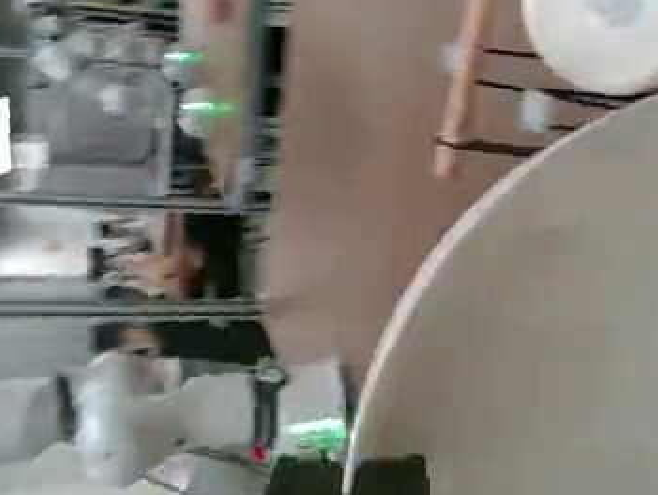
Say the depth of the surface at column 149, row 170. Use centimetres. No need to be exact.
649 centimetres.

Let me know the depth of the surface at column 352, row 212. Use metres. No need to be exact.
1.16 metres from the camera.

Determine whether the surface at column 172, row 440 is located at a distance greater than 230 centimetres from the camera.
nope

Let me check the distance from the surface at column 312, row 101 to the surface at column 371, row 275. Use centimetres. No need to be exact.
About 48 centimetres, straight-line.

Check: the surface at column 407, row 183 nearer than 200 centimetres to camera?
yep

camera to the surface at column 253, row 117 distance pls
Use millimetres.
About 2185 millimetres.

